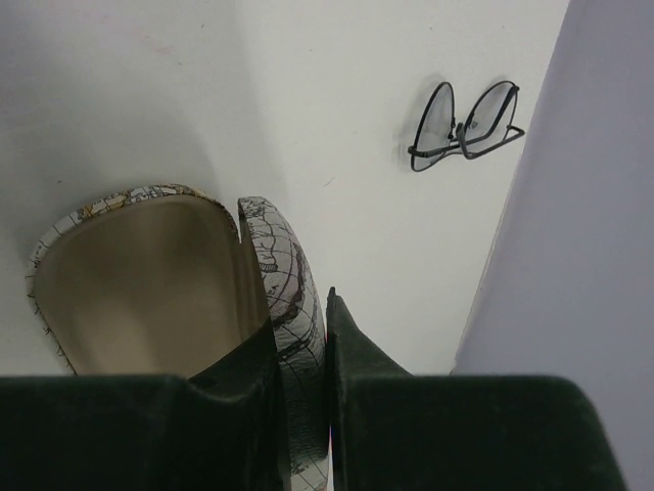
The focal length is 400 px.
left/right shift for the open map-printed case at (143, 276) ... left by 5.2 centimeters
